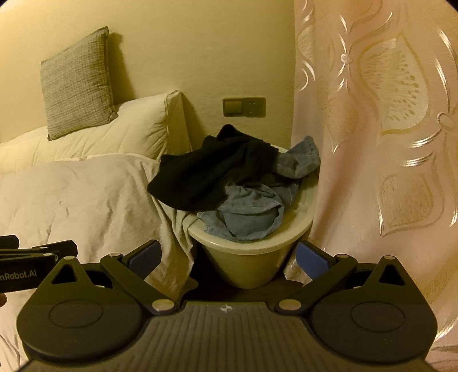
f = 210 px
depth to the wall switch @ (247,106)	82.6 cm
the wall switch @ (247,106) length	17.9 cm
